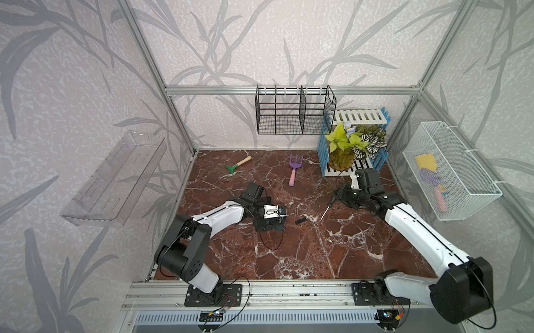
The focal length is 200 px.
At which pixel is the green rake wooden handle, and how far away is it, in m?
(230, 169), 1.133 m
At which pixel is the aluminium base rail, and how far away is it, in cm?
(157, 295), 76.4 cm
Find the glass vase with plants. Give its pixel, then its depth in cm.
(349, 144), 92.2 cm
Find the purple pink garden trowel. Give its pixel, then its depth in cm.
(427, 174), 89.4 cm
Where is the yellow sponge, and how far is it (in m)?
(428, 163), 0.860 m
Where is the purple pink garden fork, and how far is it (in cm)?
(295, 165), 115.5 cm
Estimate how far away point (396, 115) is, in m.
1.095
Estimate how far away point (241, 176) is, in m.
1.113
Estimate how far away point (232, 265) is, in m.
0.819
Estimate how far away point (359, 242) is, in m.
0.881
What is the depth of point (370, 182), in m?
0.624
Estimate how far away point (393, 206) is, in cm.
55.3
